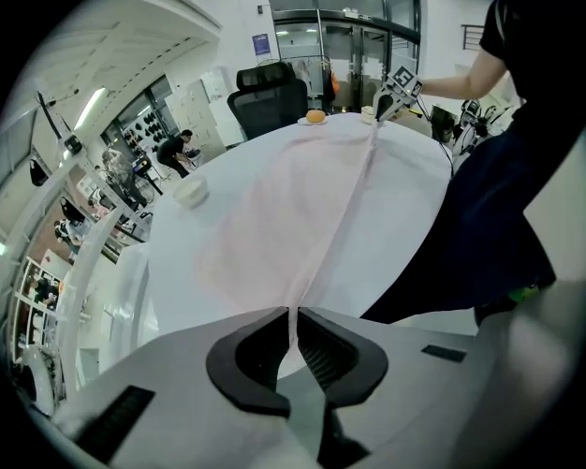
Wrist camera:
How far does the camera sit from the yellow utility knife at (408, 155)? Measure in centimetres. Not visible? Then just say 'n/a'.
n/a
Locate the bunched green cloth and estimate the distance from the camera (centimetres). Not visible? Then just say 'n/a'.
n/a
